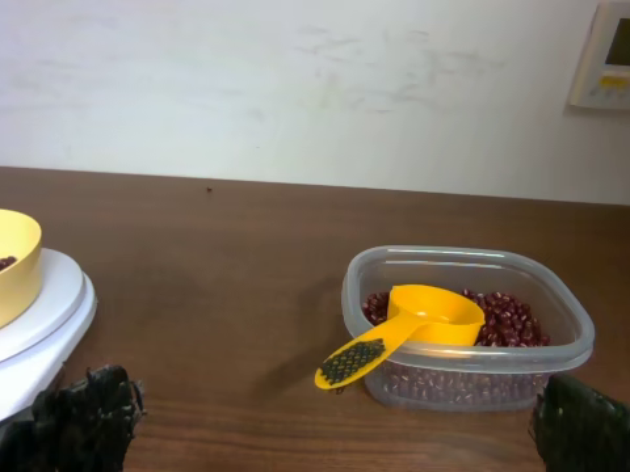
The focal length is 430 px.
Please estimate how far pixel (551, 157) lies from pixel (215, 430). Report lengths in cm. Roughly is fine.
56cm.
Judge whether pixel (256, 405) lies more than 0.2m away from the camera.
Yes.
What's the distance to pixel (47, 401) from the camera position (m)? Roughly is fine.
0.08m.
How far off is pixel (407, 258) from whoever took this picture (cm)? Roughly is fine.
33cm.
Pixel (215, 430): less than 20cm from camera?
No.
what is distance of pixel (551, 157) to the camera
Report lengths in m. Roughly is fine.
0.59m.
